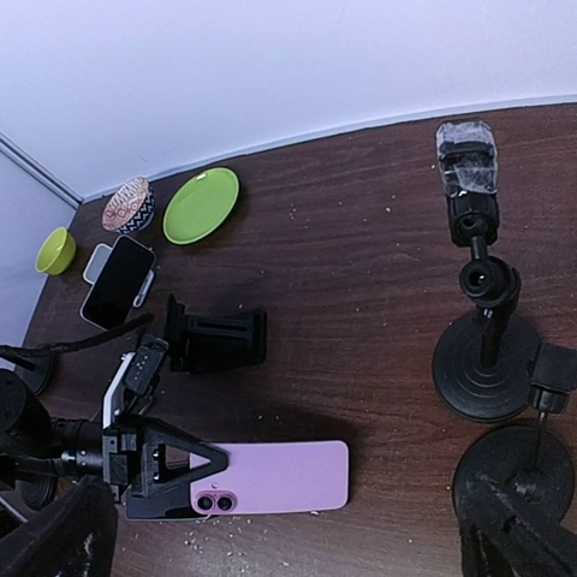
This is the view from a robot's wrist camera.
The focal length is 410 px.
To be level with the black phone stand seen at (x=228, y=348), the gripper must still advance 36.4 centimeters.
With the gripper as reference, the pink phone seen at (x=268, y=477) sits to the left.
Depth-wise, along the approach, the pink phone seen at (x=268, y=477) lies in front of the fingers by 17.8 centimeters.
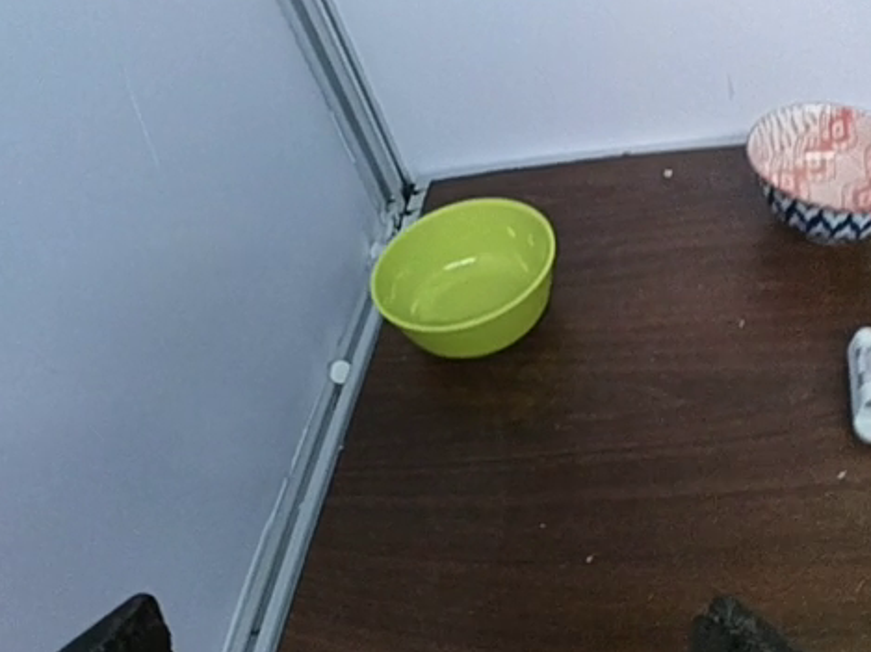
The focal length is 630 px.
To be level with the yellow-green bowl seen at (x=465, y=279), the gripper must still advance 32.2 centimeters.
With the gripper as reference, the yellow-green bowl seen at (x=465, y=279) sits to the right.
Depth-wise, along the approach, the patterned bowl seen at (x=840, y=169) lies in front of the fingers by 30.7 centimeters.
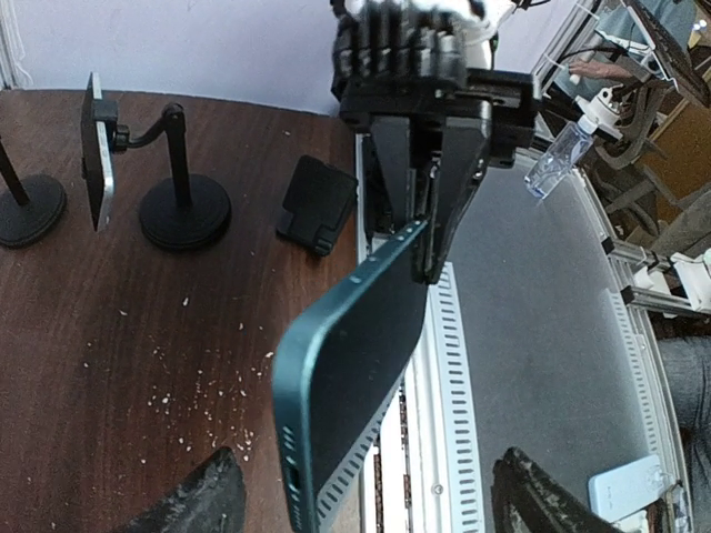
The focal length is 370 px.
To be level with the black round-base phone stand seen at (x=176, y=228), the gripper must still advance 30.1 centimeters.
With the gripper as reference, the black round-base phone stand seen at (x=176, y=228) sits to the left.
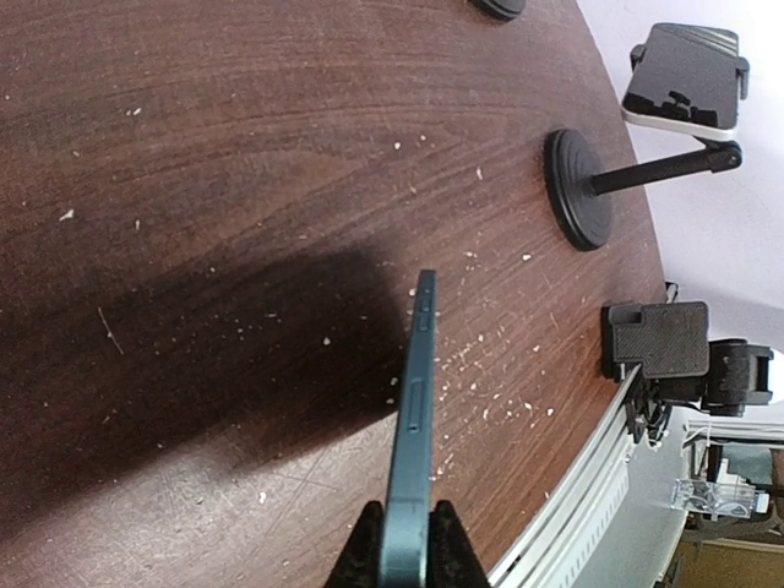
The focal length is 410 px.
To be level with the black round-base phone stand seen at (x=583, y=211), the gripper must still advance 25.6 centimeters.
With the gripper as reference, the black round-base phone stand seen at (x=583, y=211) sits to the right.
